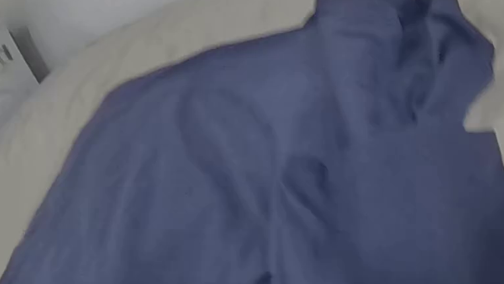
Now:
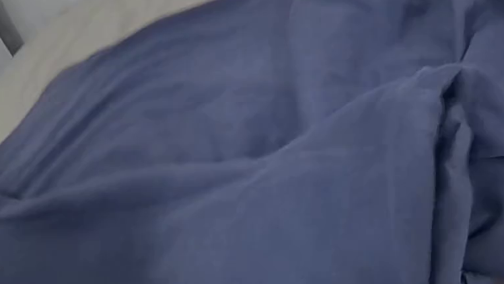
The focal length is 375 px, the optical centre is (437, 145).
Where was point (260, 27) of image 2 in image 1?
[297, 58]
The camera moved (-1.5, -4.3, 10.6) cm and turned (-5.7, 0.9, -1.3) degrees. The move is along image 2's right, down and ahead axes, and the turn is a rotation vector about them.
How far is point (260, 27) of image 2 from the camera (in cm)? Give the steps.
Same point in image 1: (297, 58)
Lens distortion: too large to triangulate
Estimated depth ≈ 27.8 cm
